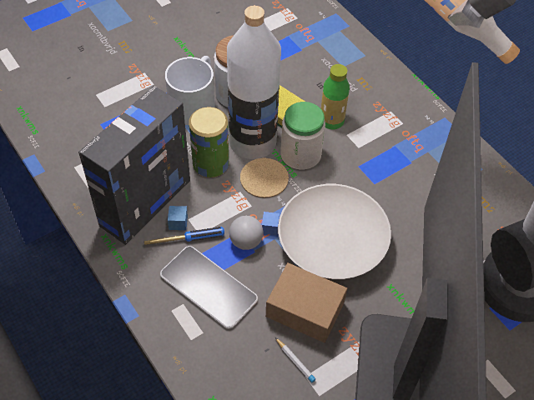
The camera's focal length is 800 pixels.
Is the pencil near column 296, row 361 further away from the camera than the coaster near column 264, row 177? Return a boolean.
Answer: False
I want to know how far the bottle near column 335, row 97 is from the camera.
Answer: 1.42 m
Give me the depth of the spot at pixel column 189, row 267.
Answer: 1.31 m
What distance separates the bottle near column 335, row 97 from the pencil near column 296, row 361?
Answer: 0.48 m
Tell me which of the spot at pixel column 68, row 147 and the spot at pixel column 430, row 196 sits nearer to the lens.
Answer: The spot at pixel column 430, row 196
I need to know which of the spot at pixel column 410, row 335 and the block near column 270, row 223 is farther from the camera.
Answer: The block near column 270, row 223
